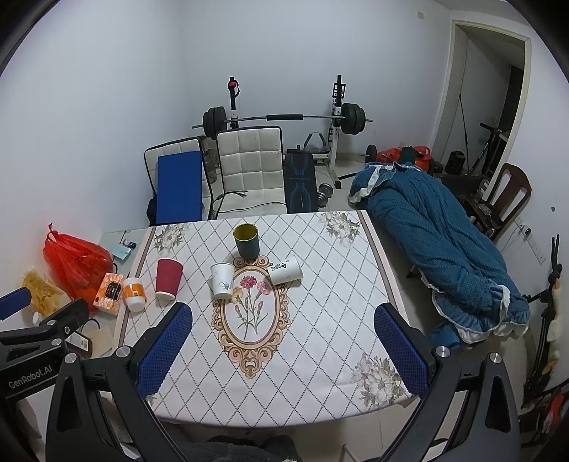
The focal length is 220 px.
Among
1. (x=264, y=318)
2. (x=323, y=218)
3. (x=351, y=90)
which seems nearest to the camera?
(x=264, y=318)

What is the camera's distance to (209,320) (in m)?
0.583

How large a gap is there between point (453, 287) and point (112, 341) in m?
1.586

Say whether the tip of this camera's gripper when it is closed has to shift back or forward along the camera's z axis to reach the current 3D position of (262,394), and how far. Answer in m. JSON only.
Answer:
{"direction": "forward", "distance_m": 0.319}

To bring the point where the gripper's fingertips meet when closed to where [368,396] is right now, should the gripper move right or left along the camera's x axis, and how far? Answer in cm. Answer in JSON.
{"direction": "right", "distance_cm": 22.0}

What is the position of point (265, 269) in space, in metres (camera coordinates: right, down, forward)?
(-0.056, 0.087, 0.697)

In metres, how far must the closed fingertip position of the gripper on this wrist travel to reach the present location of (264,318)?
0.496

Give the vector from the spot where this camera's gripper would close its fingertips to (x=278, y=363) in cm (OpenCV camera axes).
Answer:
(-1.1, 27.7, 37.4)

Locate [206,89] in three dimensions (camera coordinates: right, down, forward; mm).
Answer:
(-796, -1585, 1783)

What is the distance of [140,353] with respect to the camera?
6.6 centimetres

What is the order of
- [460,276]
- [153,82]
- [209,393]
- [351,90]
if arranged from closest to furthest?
[209,393] → [460,276] → [153,82] → [351,90]

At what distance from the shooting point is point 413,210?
143.4 centimetres

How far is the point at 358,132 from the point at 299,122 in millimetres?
683

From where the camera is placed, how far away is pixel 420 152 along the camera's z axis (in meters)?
2.086

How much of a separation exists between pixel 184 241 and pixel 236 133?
0.805 m

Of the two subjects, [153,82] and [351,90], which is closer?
[153,82]

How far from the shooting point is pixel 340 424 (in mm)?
809

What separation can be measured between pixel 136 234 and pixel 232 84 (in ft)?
5.307

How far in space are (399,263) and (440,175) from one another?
6.097 feet

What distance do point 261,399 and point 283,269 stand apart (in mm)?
365

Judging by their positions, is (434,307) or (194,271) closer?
(194,271)

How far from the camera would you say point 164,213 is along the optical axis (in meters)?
1.213

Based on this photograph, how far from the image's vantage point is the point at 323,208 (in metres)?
1.977

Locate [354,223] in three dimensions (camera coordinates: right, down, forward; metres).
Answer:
(0.282, -0.072, 0.825)

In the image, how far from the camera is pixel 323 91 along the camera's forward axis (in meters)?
1.917

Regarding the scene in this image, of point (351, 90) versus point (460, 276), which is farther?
point (351, 90)

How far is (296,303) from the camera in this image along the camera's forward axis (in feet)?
2.022
